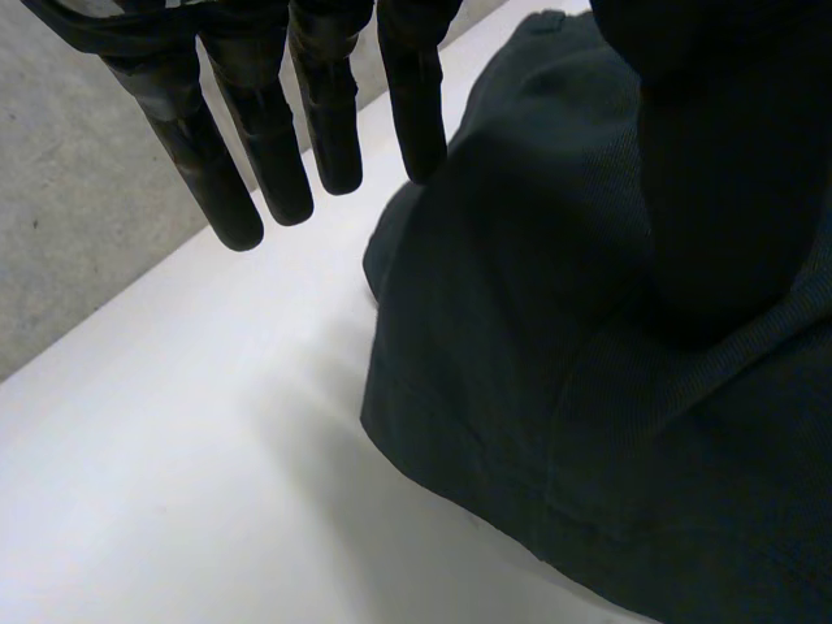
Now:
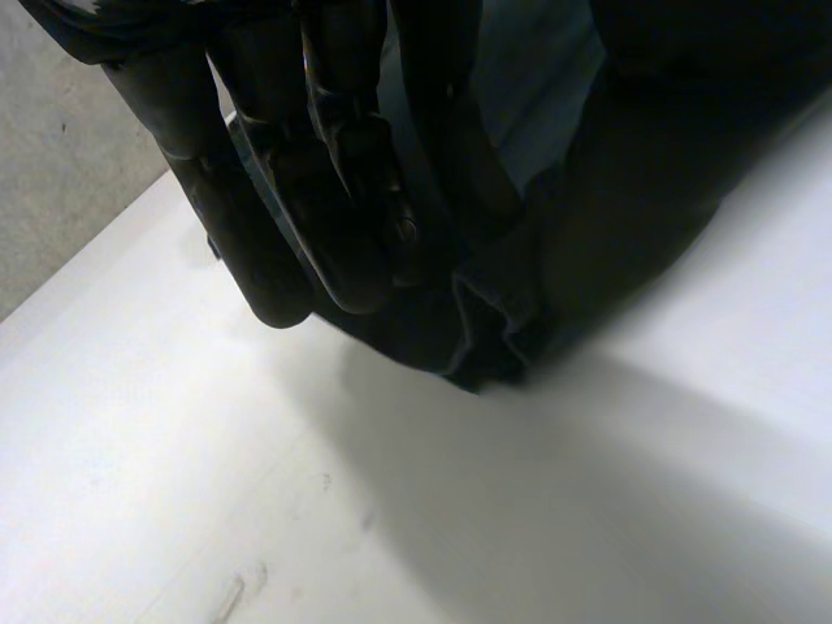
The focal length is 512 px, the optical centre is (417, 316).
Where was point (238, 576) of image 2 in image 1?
out of view
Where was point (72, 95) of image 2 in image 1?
[49, 190]
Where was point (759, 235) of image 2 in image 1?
out of view
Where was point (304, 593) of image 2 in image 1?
out of view
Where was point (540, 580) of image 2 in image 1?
out of view
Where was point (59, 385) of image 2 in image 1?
out of view
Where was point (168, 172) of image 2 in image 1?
[148, 274]
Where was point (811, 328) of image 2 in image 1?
out of view
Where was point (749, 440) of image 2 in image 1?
out of view
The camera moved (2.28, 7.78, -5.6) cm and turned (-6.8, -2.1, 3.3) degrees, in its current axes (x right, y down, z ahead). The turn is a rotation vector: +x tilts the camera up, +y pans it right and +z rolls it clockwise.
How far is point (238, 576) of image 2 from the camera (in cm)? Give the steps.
Match in image 1: out of view, so can't triangulate
Depth by eye ≈ 16.5 cm
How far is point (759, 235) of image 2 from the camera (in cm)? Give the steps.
Match in image 1: out of view, so can't triangulate
Depth by eye ≈ 15.7 cm
